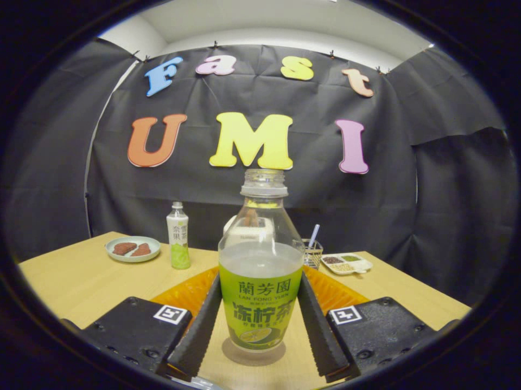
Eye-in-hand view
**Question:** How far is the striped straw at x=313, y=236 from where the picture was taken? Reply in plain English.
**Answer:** 521 mm or so.

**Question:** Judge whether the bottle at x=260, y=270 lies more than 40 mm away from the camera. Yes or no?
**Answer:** Yes

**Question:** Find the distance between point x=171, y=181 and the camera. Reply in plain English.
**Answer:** It's 671 mm away.

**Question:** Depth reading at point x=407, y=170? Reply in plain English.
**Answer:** 669 mm.

